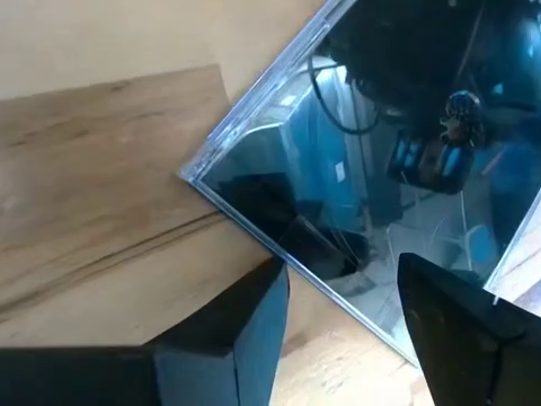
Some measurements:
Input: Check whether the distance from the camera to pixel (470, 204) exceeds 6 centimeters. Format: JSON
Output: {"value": true}
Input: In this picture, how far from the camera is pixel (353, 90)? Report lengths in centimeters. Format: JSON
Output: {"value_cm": 10.8}
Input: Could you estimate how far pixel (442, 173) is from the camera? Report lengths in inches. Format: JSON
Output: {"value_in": 5.1}
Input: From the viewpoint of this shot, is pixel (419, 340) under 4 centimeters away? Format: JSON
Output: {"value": false}
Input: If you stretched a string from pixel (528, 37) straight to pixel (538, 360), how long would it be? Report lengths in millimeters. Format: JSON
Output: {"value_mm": 148}
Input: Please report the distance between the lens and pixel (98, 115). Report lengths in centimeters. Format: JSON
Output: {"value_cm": 8.1}
